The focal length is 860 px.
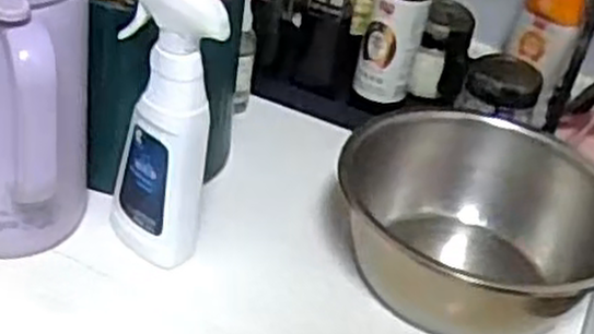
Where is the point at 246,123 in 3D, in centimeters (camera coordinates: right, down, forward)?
(-6.1, -5.1, 102.2)

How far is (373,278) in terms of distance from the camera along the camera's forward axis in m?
0.769

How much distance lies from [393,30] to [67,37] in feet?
1.370

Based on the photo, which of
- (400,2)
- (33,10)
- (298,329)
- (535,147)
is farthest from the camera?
(400,2)

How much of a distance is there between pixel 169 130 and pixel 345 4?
0.360 metres

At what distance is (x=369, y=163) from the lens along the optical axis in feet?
2.841

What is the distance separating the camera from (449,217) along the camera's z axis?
2.933 feet

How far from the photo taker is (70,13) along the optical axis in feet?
2.131

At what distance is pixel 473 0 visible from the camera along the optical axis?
1104 millimetres

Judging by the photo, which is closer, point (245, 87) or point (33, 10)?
point (33, 10)

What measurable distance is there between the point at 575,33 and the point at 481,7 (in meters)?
0.142

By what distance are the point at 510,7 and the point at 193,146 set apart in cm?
57.9

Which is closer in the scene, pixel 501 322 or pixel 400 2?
pixel 501 322

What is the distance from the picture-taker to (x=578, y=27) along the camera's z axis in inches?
39.63

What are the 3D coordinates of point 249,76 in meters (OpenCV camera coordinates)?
(-0.056, -0.105, 1.004)

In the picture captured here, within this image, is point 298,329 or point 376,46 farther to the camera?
point 376,46

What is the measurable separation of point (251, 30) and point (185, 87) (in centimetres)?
32.0

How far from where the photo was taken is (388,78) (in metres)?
0.994

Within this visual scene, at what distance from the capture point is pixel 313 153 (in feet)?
3.395

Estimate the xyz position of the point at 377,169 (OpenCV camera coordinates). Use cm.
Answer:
(7.9, 0.3, 87.0)

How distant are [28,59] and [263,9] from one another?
433mm

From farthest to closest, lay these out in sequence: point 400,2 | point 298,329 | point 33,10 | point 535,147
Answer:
1. point 400,2
2. point 535,147
3. point 298,329
4. point 33,10

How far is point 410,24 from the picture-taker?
0.952m
